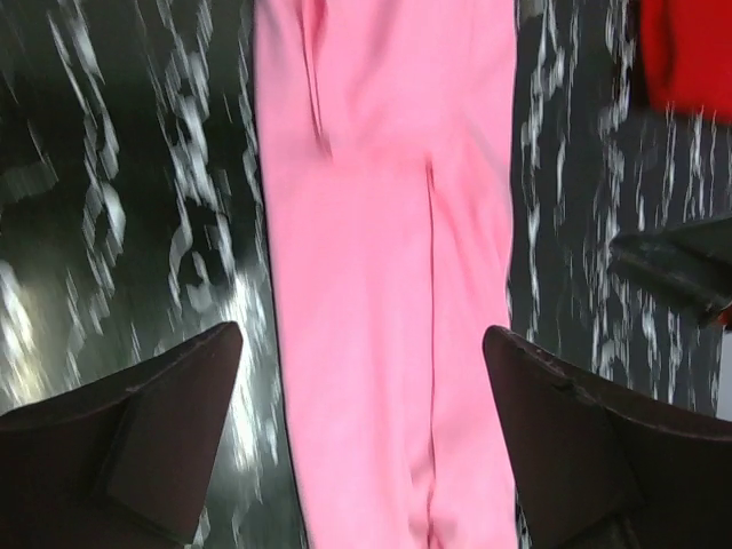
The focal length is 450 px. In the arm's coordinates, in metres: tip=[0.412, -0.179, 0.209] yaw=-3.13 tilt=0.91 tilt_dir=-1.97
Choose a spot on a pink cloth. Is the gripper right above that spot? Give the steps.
Pink cloth: at (384, 96)
Going straight down, the gripper lands at: (238, 288)
Error right in the picture ≈ 0.113 m
Error up in the picture ≈ 0.153 m
Picture right, in the arm's axes = (cos(yaw), sin(yaw)) = (cos(-3.13), sin(-3.13)) = (-1.000, -0.012)
Picture up, in the arm's axes = (-sin(yaw), cos(yaw)) = (0.012, -1.000)
Move = error right × picture right + error up × picture up = 0.113 × (-1.000, -0.012) + 0.153 × (0.012, -1.000) = (-0.111, -0.154) m
Goal = tip + move = (0.412, -0.179) + (-0.111, -0.154) = (0.301, -0.333) m
Distance to move = √((-0.111)² + (-0.154)²) = 0.190 m
Lined up (within 0.02 m)? 0.190 ≥ 0.02, so no
